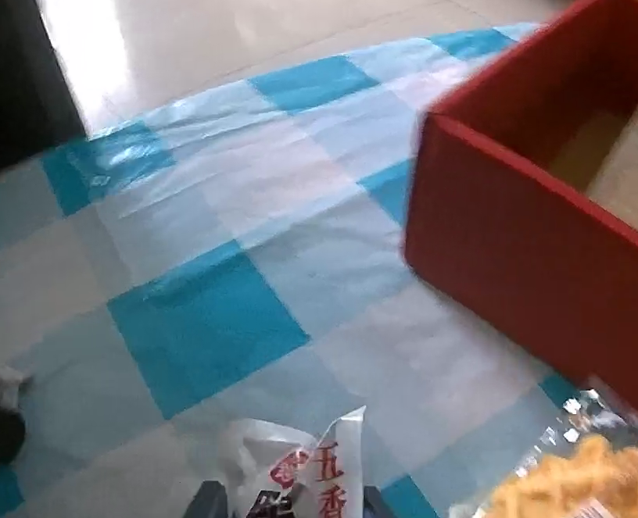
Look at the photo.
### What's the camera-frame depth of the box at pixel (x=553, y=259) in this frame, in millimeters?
159 mm

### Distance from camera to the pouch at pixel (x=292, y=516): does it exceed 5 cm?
yes

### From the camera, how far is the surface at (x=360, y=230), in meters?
0.226 m

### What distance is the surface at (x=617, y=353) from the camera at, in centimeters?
16.0 cm

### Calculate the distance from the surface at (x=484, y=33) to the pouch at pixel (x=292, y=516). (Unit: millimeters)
315 mm

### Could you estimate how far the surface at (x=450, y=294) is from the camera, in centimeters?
20.5 cm

